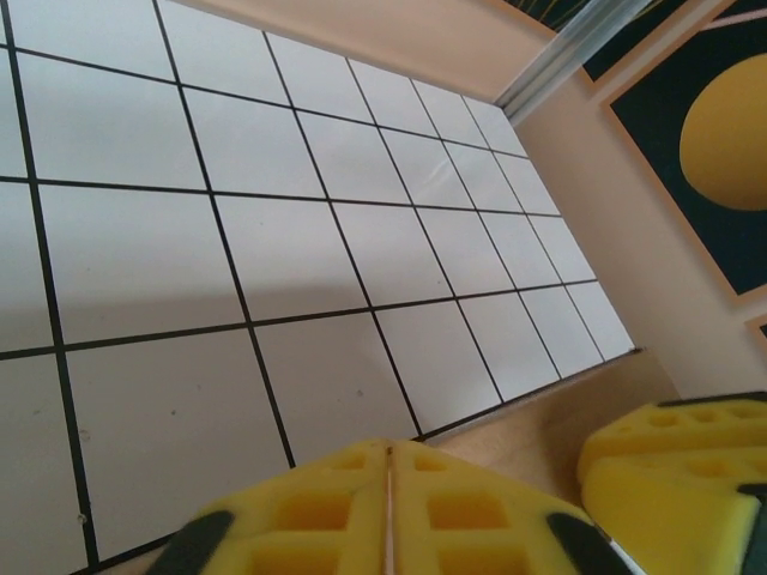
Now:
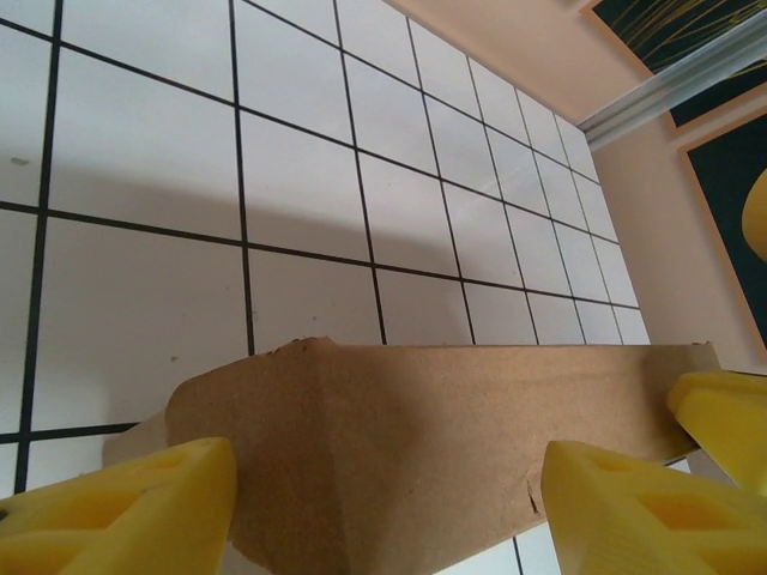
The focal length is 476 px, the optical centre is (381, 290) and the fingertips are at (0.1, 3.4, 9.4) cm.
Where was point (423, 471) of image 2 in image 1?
out of view
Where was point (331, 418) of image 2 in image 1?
out of view
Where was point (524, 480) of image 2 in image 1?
out of view
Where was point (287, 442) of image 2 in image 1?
out of view
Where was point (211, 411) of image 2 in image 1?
out of view
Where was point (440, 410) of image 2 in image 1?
out of view
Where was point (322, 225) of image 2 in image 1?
[173, 296]
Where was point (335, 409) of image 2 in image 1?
out of view
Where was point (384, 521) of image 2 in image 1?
out of view
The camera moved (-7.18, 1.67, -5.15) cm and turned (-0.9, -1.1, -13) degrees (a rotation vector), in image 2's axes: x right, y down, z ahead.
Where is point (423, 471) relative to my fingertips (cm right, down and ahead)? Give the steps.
Same point in image 1: out of view, so can't triangulate
Depth by eye ≈ 9.8 cm
Right of the camera = (x − centre x) × depth ÷ focal length = (423 − 381) × 9.8 ÷ 476 = 0.9 cm
Down from the camera = (y − centre y) × depth ÷ focal length = (471 − 290) × 9.8 ÷ 476 = 3.7 cm
Offset = (right, down, depth) − fingertips = (0.9, 3.7, 9.8) − (0.1, 3.4, 9.4) = (0.8, 0.3, 0.4) cm
If I closed now, would that point be between the fingertips? yes
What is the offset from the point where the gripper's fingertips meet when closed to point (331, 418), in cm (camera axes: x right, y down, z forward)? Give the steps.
Same point in image 1: out of view, so can't triangulate
Depth by eye ≈ 8.9 cm
Right of the camera = (x − centre x) × depth ÷ focal length = (331 − 381) × 8.9 ÷ 476 = -0.9 cm
Down from the camera = (y − centre y) × depth ÷ focal length = (418 − 290) × 8.9 ÷ 476 = 2.4 cm
Offset = (right, down, depth) − fingertips = (-0.9, 2.4, 8.9) − (0.1, 3.4, 9.4) = (-1.0, -1.0, -0.5) cm
If I closed now, would that point be between the fingertips? maybe
